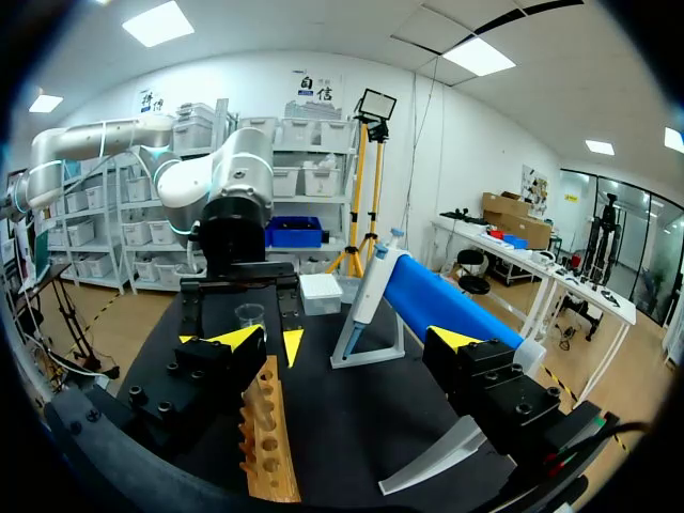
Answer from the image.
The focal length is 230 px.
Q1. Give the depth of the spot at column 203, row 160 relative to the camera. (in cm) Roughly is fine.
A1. 30 cm.

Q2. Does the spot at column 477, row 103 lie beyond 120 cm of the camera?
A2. Yep.

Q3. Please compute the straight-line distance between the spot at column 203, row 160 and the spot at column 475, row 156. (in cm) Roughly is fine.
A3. 335 cm.

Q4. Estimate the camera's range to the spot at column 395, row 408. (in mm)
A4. 323 mm.

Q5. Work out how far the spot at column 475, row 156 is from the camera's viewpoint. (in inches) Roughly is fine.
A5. 104 in.

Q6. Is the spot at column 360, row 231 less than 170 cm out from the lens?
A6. Nope.

